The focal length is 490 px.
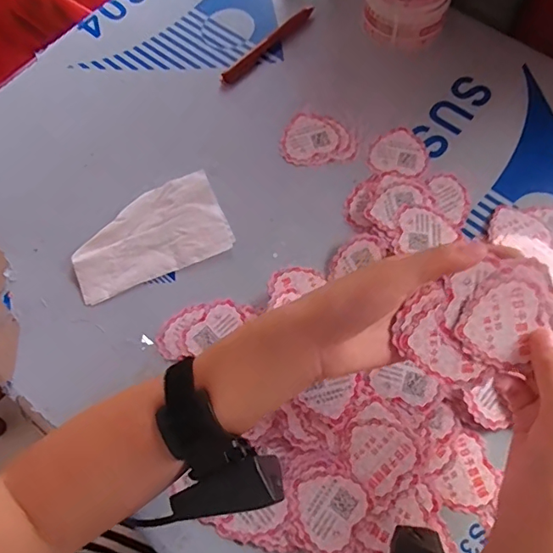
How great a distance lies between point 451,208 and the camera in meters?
0.449

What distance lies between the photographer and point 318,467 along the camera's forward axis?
0.369 m

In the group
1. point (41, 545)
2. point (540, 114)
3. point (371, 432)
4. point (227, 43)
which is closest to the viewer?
point (41, 545)

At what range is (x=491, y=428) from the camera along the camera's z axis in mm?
382

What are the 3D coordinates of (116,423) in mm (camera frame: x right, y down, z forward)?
(-100, 92, 308)

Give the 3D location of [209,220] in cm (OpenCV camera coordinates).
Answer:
(-6.2, -5.1, 45.3)

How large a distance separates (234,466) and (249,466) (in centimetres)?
1.1

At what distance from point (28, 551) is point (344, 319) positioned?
0.228 m

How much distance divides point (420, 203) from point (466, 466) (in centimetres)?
22.5

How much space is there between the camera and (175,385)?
0.308m

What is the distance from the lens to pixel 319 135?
1.613 feet

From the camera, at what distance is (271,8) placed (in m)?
0.578

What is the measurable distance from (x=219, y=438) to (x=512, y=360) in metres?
0.192

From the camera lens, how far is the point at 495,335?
31.2 centimetres

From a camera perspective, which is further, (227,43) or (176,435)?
(227,43)

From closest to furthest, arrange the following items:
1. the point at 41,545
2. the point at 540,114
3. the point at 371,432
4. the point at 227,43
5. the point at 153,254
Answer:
the point at 41,545, the point at 371,432, the point at 153,254, the point at 540,114, the point at 227,43

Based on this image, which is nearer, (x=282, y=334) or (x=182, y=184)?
(x=282, y=334)

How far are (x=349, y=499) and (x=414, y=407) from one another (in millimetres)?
85

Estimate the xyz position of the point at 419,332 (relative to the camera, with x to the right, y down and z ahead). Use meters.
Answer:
(0.091, 0.036, 0.313)

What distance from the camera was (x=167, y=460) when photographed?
305 millimetres

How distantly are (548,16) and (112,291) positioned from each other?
50.8 cm

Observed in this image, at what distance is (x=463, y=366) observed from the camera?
1.029 feet

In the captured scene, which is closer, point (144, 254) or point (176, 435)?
point (176, 435)
